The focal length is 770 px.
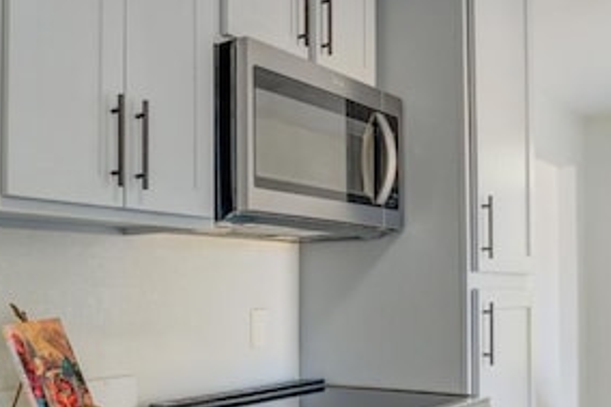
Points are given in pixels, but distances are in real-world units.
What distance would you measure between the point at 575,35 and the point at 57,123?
3.08m

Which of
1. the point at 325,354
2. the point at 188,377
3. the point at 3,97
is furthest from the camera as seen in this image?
the point at 325,354

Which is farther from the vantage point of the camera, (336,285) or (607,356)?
(607,356)

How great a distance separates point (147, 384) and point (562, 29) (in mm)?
2745

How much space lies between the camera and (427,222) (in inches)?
97.8

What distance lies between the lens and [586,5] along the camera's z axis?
3526 millimetres

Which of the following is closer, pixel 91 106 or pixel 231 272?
pixel 91 106

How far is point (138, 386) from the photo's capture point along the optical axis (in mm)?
2038

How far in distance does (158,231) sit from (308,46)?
70 centimetres

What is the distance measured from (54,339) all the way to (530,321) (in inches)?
71.9

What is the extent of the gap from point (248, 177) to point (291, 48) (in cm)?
50

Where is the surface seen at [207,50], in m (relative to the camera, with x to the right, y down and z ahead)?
(-0.24, -0.36, 1.89)

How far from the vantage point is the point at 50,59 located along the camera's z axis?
59.5 inches

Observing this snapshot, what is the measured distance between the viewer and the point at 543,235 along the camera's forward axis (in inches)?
222

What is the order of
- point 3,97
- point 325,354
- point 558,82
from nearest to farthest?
point 3,97, point 325,354, point 558,82

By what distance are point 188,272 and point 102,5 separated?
2.91 ft

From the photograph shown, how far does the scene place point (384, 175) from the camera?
7.76 ft

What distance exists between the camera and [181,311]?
2220 millimetres

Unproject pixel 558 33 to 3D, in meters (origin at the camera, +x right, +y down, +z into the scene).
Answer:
(1.20, -0.80, 3.90)

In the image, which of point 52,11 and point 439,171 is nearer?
point 52,11

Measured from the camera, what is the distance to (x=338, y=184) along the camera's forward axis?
220 cm

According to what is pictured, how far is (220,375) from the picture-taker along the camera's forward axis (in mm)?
2323

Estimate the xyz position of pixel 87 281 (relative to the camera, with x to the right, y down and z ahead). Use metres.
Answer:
(-0.57, 0.20, 1.94)
